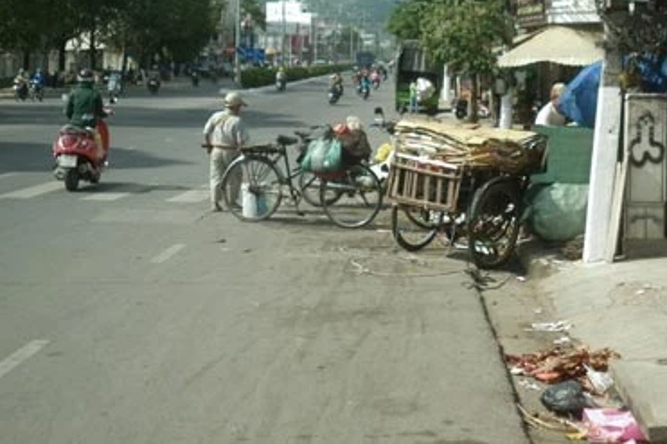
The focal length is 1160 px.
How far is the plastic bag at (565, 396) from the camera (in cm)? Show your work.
Opposite edges: (540, 398), (588, 398)
Real span ≈ 26.7 cm
Apparent span = 588 - 540 = 48 px
Distance = focal length * real span / apparent span = 1160 * 26.7 / 48 = 645.2 cm
